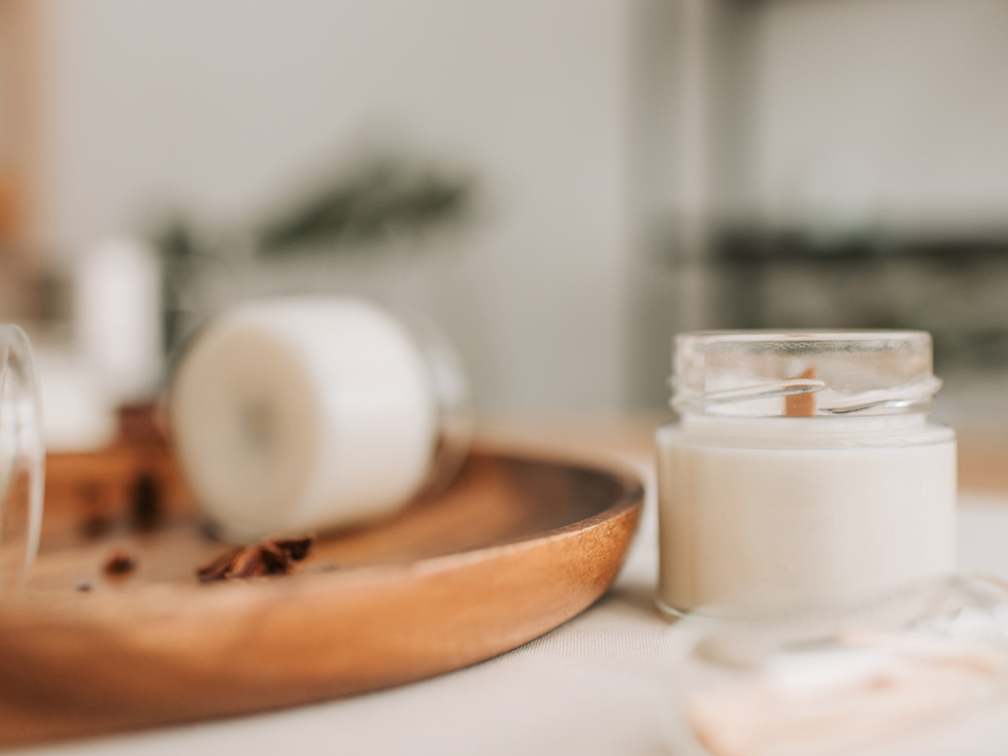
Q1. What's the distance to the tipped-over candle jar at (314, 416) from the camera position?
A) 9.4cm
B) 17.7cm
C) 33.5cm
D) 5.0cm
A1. C

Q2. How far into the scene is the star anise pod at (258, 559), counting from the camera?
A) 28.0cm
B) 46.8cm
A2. A

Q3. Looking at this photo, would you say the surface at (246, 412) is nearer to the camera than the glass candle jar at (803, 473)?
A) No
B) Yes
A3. A

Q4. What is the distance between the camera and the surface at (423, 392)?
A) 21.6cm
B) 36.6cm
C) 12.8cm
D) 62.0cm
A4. B

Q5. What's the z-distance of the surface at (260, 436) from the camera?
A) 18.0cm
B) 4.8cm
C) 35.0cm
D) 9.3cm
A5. C

